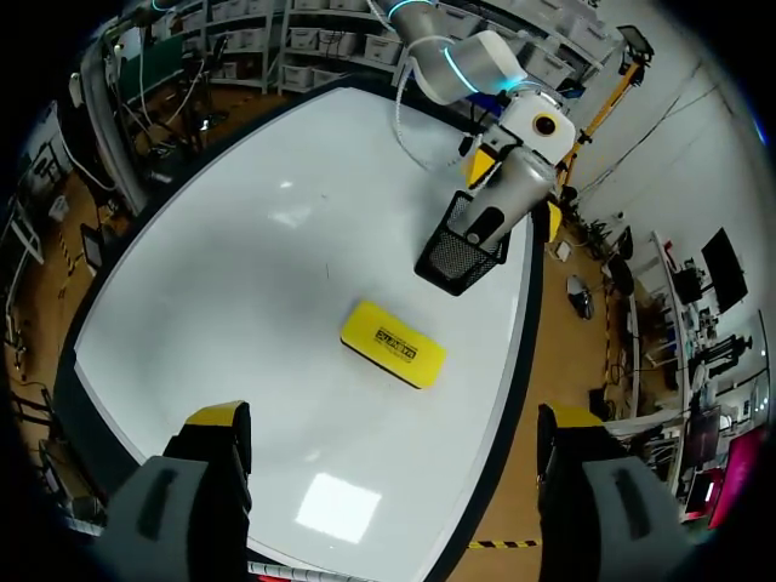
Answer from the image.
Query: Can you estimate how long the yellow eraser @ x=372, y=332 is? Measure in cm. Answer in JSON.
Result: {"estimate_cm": 11.0}
